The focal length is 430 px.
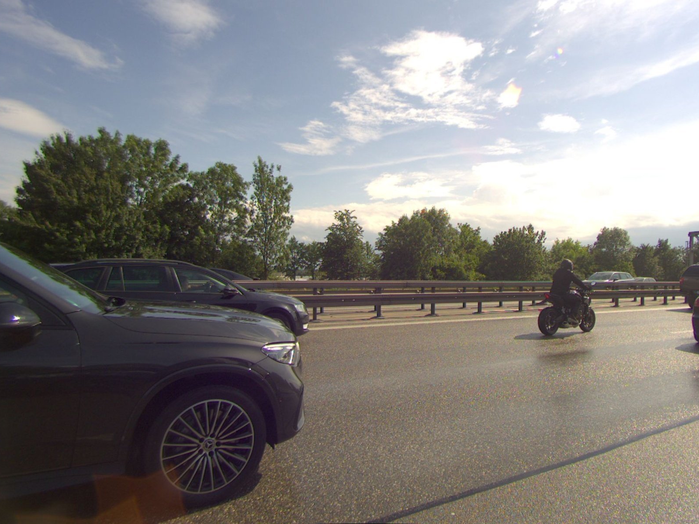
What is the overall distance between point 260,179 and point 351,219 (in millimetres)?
17843

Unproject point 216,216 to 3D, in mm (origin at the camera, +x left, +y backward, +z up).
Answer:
(10804, -35547, 3538)

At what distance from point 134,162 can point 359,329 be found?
3009 cm

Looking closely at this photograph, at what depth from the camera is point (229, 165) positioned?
124ft

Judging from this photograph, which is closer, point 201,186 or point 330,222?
point 201,186

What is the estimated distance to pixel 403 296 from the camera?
12.6 metres

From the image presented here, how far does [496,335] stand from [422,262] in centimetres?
3512

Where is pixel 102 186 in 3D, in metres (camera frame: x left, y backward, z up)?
(17.16, -30.78, 5.02)

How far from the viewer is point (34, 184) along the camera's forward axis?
3267 centimetres

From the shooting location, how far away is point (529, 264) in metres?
50.2

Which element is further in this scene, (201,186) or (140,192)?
(201,186)

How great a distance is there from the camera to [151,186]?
127 ft

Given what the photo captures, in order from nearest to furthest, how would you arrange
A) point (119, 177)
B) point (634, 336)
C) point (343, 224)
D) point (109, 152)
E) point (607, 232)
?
point (634, 336) < point (109, 152) < point (119, 177) < point (343, 224) < point (607, 232)

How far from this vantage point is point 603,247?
208 feet

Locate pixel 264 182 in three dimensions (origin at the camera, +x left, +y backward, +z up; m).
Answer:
(7.28, -37.24, 6.50)

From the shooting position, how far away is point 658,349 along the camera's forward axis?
25.2 feet

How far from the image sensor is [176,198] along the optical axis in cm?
3695

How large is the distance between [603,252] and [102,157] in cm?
6560

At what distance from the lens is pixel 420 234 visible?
43431 millimetres

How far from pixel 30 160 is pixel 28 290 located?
124 feet

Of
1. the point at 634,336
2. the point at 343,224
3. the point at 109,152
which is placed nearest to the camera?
the point at 634,336

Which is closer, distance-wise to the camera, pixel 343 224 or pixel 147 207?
pixel 147 207

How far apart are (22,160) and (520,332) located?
1513 inches
